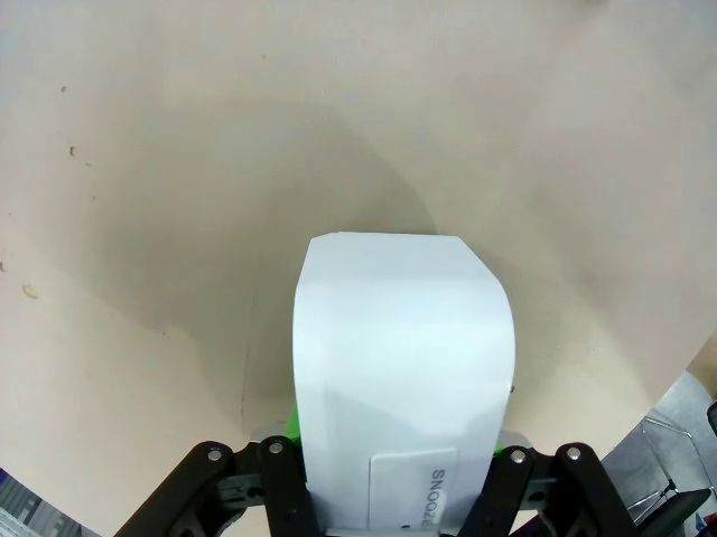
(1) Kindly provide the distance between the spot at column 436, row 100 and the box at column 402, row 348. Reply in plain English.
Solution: The distance separating the spot at column 436, row 100 and the box at column 402, row 348 is roughly 8.6cm.
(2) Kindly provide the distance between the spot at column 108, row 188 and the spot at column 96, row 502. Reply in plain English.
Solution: The distance separating the spot at column 108, row 188 and the spot at column 96, row 502 is roughly 23.2cm.
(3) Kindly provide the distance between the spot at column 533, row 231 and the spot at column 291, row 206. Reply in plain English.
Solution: The distance separating the spot at column 533, row 231 and the spot at column 291, row 206 is roughly 8.8cm.
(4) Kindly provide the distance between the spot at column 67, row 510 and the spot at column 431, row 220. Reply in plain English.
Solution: The distance separating the spot at column 67, row 510 and the spot at column 431, row 220 is roughly 35.0cm.
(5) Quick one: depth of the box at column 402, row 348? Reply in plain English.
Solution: The z-distance from the camera to the box at column 402, row 348 is 8.0cm.
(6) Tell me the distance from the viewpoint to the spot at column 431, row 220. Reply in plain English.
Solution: The spot at column 431, row 220 appears at a camera distance of 13.9cm.
